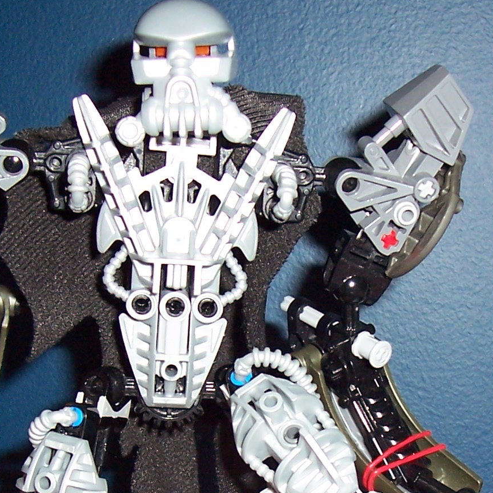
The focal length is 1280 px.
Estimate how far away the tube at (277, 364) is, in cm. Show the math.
Endpoints: (231, 377), (316, 386)
Real span ~ 2.1 cm
Span in pixels = sqrt((316 - 231)**2 + (386 - 377)**2) = 85 px
Depth = focal length * real span / span in pixels = 1280 * 2.1 / 85 = 31.6 cm
